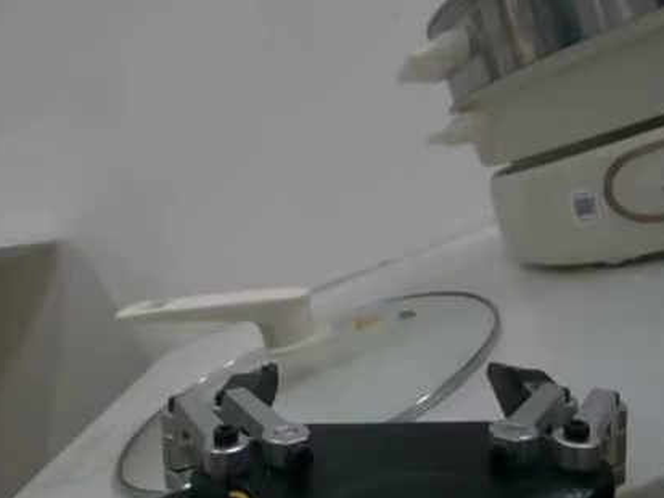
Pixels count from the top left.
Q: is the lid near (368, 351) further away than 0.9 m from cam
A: No
